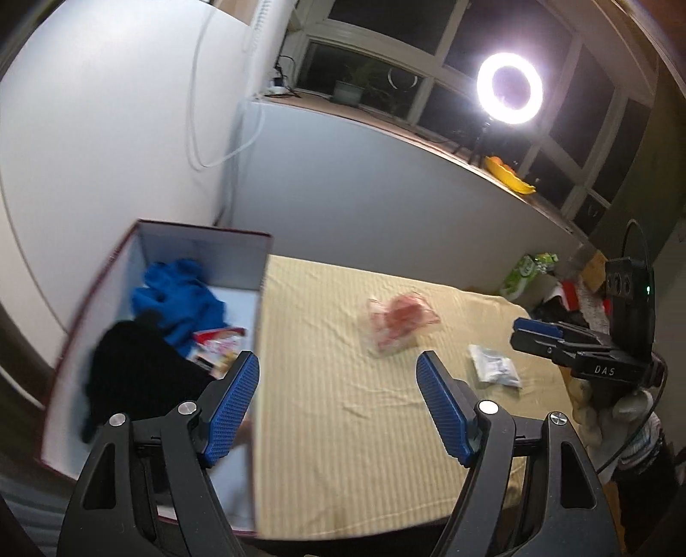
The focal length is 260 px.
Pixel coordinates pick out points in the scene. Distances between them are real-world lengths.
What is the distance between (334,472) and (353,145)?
672mm

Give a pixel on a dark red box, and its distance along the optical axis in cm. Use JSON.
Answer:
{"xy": [202, 238], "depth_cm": 28.5}

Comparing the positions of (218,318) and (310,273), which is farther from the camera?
(310,273)

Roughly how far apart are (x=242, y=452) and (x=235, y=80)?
0.626 metres

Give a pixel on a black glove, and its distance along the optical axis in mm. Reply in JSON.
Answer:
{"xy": [137, 369], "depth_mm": 165}

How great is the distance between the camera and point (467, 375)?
0.351 metres

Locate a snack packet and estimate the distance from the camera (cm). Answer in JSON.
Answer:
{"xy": [219, 347], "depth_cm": 26.3}

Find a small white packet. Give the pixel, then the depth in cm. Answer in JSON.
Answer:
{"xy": [495, 371], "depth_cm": 35.0}

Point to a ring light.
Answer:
[510,88]

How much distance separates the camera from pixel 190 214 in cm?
43.8

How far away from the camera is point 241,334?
286 mm

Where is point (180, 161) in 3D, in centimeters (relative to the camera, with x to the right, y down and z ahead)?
(-24.3, -19.2, 32.4)

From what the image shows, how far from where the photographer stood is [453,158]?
672 mm

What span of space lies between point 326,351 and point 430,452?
0.181m

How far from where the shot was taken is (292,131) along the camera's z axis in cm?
57.6

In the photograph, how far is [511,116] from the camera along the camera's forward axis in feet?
1.969

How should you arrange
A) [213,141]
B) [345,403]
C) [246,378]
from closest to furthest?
[246,378] < [345,403] < [213,141]

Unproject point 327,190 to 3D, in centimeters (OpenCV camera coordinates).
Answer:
(-2.7, -26.1, 69.6)

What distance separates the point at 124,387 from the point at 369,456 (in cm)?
24.4

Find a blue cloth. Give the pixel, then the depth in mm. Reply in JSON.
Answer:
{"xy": [180, 300], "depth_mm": 251}

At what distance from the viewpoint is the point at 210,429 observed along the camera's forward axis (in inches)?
2.51

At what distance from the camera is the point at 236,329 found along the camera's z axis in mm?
287

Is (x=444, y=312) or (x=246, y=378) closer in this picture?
(x=246, y=378)
